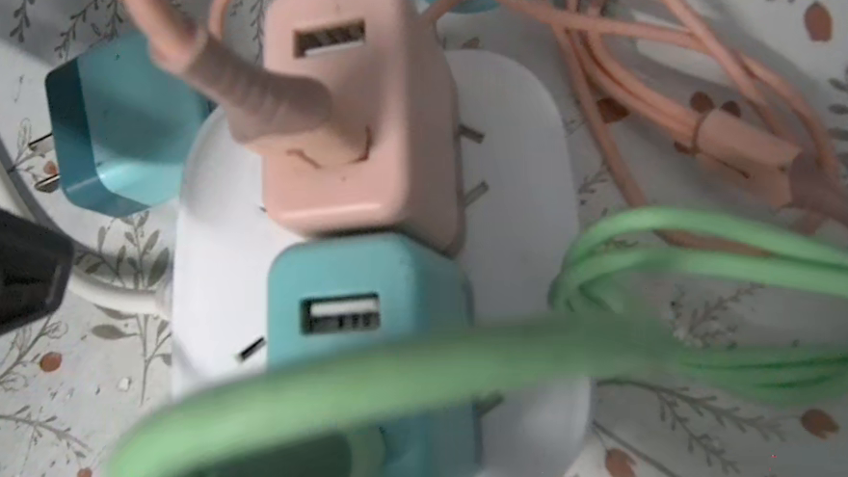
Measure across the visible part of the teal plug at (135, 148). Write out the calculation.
True size ≈ 4.5 cm
Edges: (90, 48), (160, 203)
Apparent size = √((160 − 90)² + (203 − 48)²) = 170 px
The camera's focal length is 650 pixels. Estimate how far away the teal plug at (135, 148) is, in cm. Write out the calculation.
Depth = focal length × true size / apparent size = 650 × 4.5 / 170 = 17.2 cm
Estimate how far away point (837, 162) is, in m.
0.15
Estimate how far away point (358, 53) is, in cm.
10.6
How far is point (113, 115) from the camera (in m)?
0.18
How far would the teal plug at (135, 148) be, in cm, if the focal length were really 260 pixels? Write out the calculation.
Depth = focal length × true size / apparent size = 260 × 4.5 / 170 = 6.9 cm
